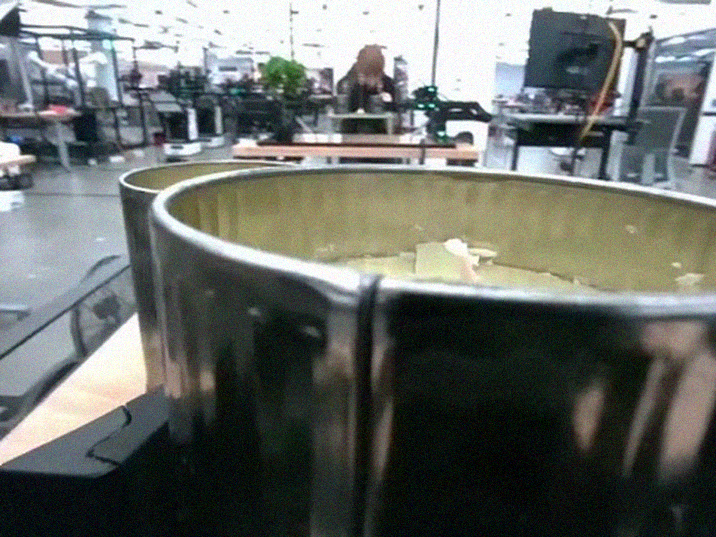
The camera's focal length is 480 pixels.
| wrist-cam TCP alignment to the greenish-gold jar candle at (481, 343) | Right: 0cm, then up: 3cm. |
